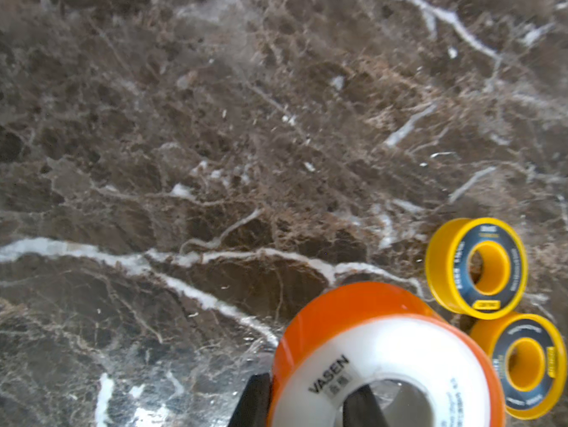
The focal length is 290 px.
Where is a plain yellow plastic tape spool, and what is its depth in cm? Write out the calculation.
Pixel: (488, 297)
Opposite edges: (425, 268), (527, 268)
Size in the image = 527 - 425 = 102 px
Physical size ≈ 5.9 cm
Depth = focal length * physical size / size in the image = 290 * 5.9 / 102 = 16.8 cm
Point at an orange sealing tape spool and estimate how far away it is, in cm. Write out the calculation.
Pixel: (366, 334)
Opposite edges: (273, 381), (499, 381)
Size in the image = 499 - 273 = 226 px
Physical size ≈ 6.5 cm
Depth = focal length * physical size / size in the image = 290 * 6.5 / 226 = 8.3 cm
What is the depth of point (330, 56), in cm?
16.8
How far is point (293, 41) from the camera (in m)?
0.163
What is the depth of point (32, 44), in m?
0.136
